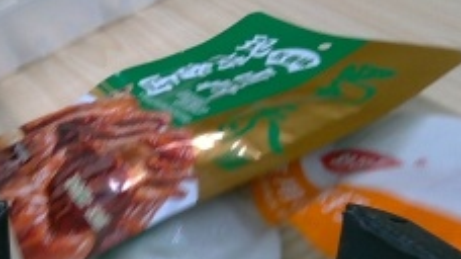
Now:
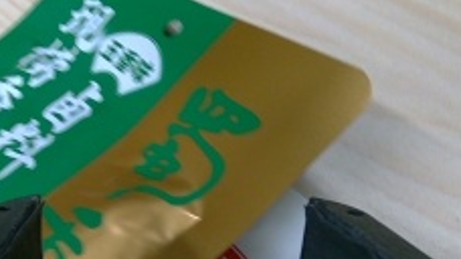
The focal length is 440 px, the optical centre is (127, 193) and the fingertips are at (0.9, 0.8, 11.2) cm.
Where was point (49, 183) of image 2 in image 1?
[248, 100]
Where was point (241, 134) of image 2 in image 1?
[384, 78]
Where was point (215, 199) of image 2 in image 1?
[369, 102]
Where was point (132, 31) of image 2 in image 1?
[293, 48]
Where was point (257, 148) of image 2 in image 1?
[396, 81]
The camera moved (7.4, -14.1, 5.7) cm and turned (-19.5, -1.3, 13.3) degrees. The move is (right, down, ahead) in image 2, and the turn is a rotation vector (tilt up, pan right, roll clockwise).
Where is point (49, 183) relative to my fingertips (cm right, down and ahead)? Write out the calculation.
Match in image 1: (248, 100)
Lens distortion: small
Without the rotation = (248, 100) rotated by (19.5, 1.3, -13.3) degrees = (231, -109)
Shift in y = -109 - 183 = -292 px
Pixels from centre = -109 - 193 = -302 px
Depth = (focal length × move down - pixels from centre × move ahead) / shift = (440 × (-14.1) - (-302) × 5.7) / (-292) = (-6204 - (-1721.4)) / (-292) = -4482.6 / (-292) = 15.4 cm
Right of the camera = (x - centre x) × depth / focal length = (49 - 127) × 15.4 / 440 = -2.7 cm
Down from the camera = (y - centre y) × depth / focal length = (183 - 193) × 15.4 / 440 = -0.3 cm
From the fingertips = (right, down, depth) - fingertips = (-2.7, -0.3, 15.4) - (0.9, 0.8, 11.2) = (-3.6, -1.1, 4.2) cm
If I closed now, would that point be between the fingertips? no
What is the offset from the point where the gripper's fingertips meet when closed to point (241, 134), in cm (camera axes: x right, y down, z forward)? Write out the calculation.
Match in image 1: (384, 78)
Lens distortion: small
Without the rotation = (384, 78) rotated by (19.5, 1.3, -13.3) degrees = (390, -183)
Shift in y = -183 - 134 = -317 px
Pixels from centre = -183 - 193 = -376 px
Depth = (focal length × move down - pixels from centre × move ahead) / shift = (440 × (-14.1) - (-376) × 5.7) / (-317) = (-6204 - (-2143.2)) / (-317) = -4060.8 / (-317) = 12.8 cm
Right of the camera = (x - centre x) × depth / focal length = (241 - 127) × 12.8 / 440 = 3.3 cm
Down from the camera = (y - centre y) × depth / focal length = (134 - 193) × 12.8 / 440 = -1.7 cm
From the fingertips = (right, down, depth) - fingertips = (3.3, -1.7, 12.8) - (0.9, 0.8, 11.2) = (2.4, -2.5, 1.6) cm
If I closed now, would that point be between the fingertips? no
